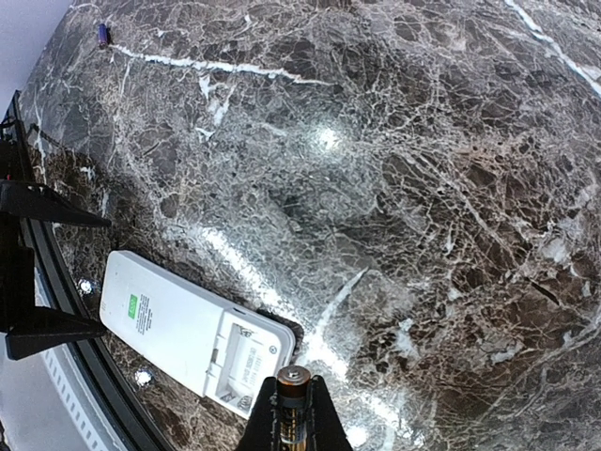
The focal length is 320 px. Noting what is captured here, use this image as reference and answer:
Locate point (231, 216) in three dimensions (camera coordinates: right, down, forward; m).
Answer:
(-0.033, -0.005, 0.174)

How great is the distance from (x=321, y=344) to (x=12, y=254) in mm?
226

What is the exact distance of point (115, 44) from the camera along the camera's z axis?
0.259 m

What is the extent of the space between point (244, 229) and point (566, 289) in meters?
0.161

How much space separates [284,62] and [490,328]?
17.5 cm

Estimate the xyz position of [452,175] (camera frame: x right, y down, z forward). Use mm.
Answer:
(71, -23, 130)

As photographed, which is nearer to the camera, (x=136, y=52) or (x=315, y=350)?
(x=315, y=350)

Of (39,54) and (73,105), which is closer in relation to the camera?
(73,105)

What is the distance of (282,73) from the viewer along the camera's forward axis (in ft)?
0.560

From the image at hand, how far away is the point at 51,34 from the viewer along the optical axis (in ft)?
1.274

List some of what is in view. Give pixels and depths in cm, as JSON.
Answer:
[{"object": "battery", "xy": [293, 378], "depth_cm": 8.2}]

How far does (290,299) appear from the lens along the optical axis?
0.155 meters

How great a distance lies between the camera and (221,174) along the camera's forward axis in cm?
18.0

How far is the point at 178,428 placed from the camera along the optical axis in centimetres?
17.7

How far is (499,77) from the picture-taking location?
0.122 meters

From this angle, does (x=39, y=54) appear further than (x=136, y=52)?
Yes

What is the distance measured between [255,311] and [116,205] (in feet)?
0.461

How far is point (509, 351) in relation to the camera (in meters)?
0.111
